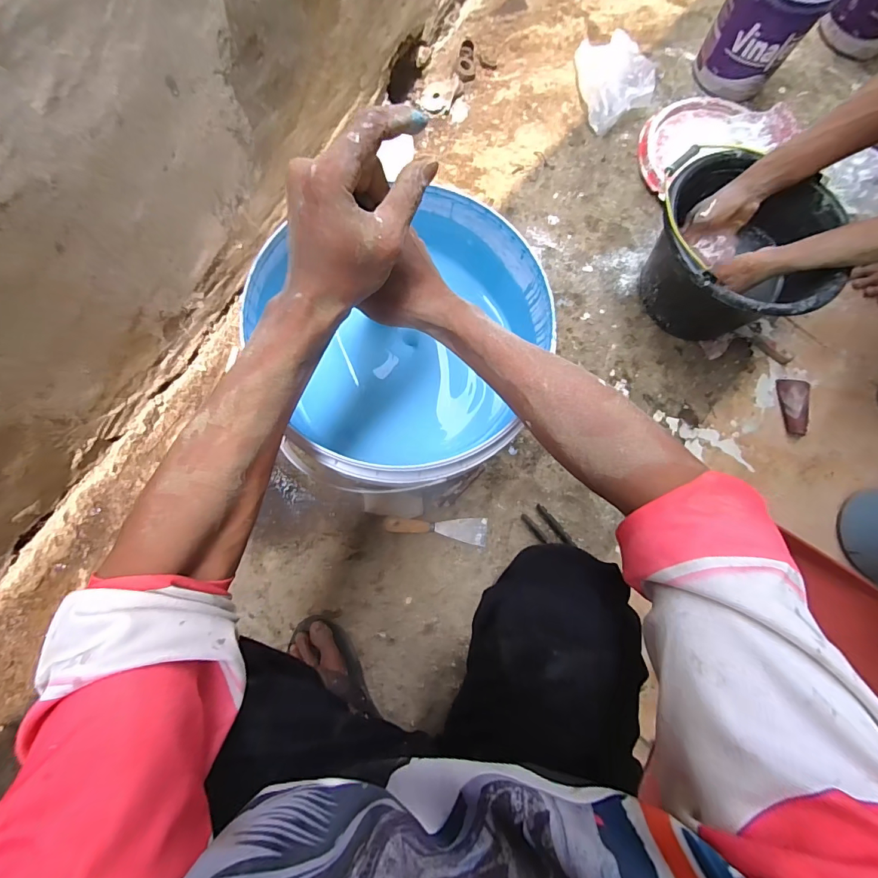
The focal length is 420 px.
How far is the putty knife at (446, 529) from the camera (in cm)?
72.5
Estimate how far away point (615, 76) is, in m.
0.86
